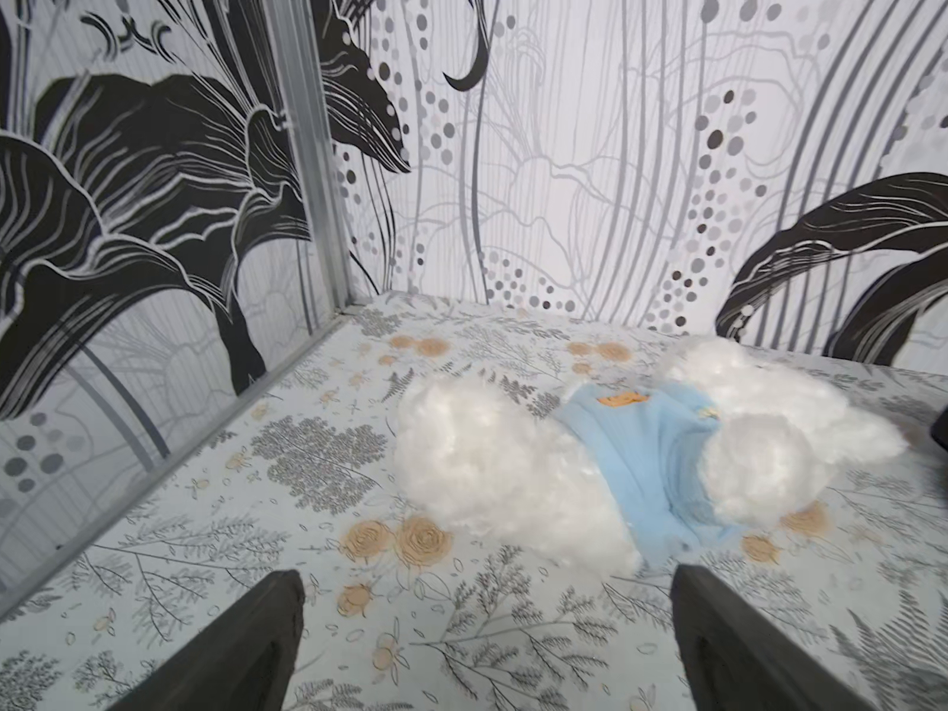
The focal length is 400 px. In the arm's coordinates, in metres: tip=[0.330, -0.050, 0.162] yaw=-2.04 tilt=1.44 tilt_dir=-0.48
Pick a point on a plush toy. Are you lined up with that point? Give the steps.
Plush toy: at (613, 455)
Where the gripper would land if lowered straight down: below the image
Gap right in the image ≈ 0.079 m
Gap up in the image ≈ 0.109 m
Image right, in the arm's axes = (cos(yaw), sin(yaw)) = (cos(-2.04), sin(-2.04)) = (-0.452, -0.892)
Image up, in the arm's axes = (-sin(yaw), cos(yaw)) = (0.892, -0.452)
Move = gap right * image right + gap up * image up = 0.079 * (-0.452, -0.892) + 0.109 * (0.892, -0.452) = (0.062, -0.120) m
New position = tip + move = (0.330, -0.050) + (0.062, -0.120) = (0.392, -0.170) m
Distance to move = sqrt(0.062^2 + (-0.120)^2) = 0.135 m
Lined up (within 0.02 m)? 0.135 >= 0.02, so no
